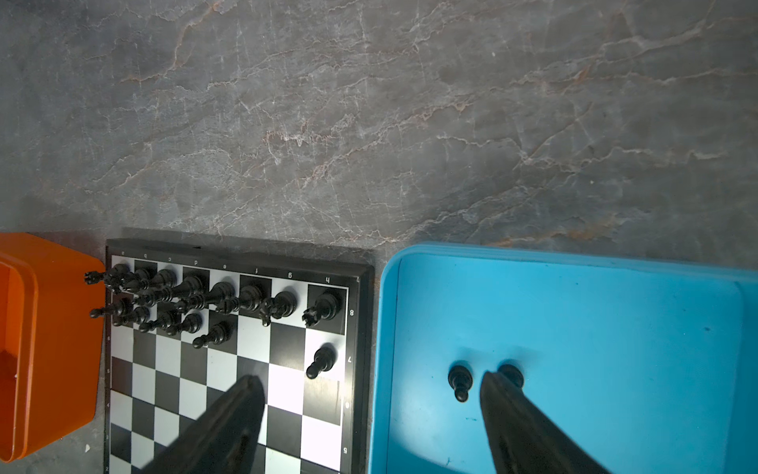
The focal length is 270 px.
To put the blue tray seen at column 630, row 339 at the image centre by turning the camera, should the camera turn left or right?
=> Right
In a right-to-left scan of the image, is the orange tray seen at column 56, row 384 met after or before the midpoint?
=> After
